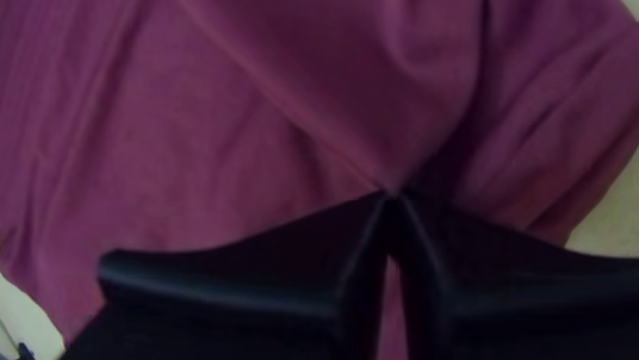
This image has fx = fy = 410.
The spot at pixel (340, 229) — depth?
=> 7.4 cm
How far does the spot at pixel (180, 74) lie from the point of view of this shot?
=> 17.0 cm
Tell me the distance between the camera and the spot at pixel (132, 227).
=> 19.8 cm
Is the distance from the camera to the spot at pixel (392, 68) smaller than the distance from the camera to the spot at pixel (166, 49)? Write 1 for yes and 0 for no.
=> 1
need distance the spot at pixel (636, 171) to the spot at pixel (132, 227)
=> 22.5 cm
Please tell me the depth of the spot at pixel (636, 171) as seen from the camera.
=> 11.3 cm
